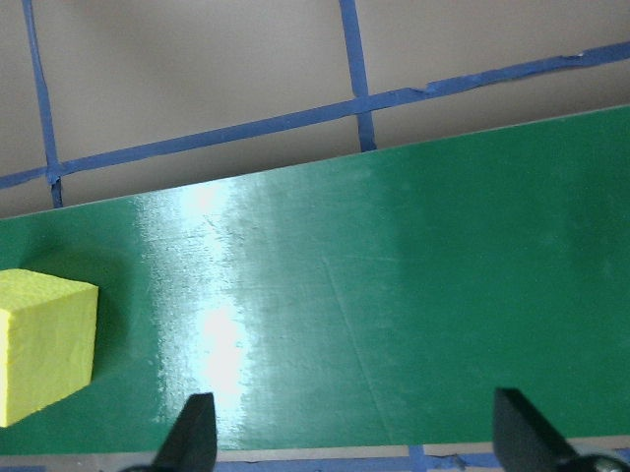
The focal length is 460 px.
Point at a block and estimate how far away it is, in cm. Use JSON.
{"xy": [46, 310], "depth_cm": 24.6}
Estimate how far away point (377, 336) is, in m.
0.240
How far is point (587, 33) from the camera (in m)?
0.267
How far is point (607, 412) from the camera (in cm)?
21.9
